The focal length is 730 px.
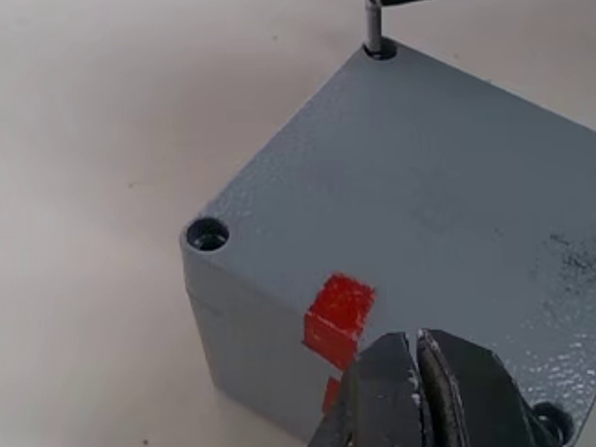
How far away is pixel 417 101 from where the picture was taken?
6.12 inches

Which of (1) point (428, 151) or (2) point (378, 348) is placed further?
(1) point (428, 151)

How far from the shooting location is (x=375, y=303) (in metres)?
0.121

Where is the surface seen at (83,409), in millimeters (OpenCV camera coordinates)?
(-48, 42, 164)

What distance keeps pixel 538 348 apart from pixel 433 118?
0.188ft

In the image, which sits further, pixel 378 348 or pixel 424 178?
pixel 424 178

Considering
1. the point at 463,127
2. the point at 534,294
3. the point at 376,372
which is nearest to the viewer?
the point at 376,372

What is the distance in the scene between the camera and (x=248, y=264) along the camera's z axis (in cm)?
12.9

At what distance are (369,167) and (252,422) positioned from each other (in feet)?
0.209

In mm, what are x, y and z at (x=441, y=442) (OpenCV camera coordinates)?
(14, 21, 69)

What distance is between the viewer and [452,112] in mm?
153

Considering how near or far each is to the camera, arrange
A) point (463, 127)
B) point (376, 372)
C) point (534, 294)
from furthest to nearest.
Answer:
1. point (463, 127)
2. point (534, 294)
3. point (376, 372)

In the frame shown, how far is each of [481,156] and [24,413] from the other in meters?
0.115

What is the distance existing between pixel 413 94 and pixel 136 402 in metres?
0.092

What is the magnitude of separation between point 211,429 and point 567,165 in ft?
0.311

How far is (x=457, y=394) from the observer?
2.83 inches

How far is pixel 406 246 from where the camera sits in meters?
0.131

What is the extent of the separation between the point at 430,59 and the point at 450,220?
0.045 metres

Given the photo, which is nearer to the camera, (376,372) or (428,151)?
(376,372)

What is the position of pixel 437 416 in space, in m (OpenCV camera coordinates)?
(0.014, 0.020, 0.072)

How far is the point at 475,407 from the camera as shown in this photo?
0.229 ft

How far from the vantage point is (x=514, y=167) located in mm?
144

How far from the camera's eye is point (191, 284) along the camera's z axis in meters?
0.139
